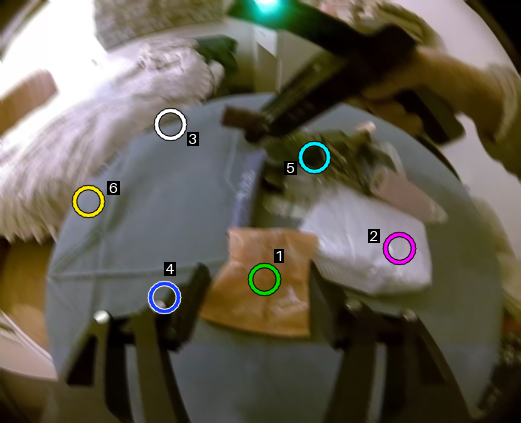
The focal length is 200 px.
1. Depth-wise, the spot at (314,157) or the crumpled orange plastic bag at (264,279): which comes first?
the crumpled orange plastic bag at (264,279)
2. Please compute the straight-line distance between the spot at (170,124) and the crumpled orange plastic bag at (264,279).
23 cm
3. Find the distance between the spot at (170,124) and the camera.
22 cm
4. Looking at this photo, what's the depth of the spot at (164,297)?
11 cm
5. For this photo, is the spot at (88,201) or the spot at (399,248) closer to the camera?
the spot at (399,248)
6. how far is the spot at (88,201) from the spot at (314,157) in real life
23 cm
